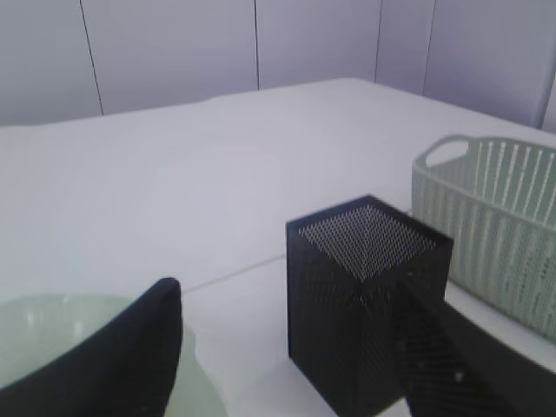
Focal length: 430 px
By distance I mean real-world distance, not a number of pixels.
- the point at (374, 14) ↔ the point at (76, 146) distance: 864 mm.
- the point at (451, 31) or the point at (365, 220) farther away: The point at (451, 31).
- measured depth of the point at (119, 304): 290 mm.
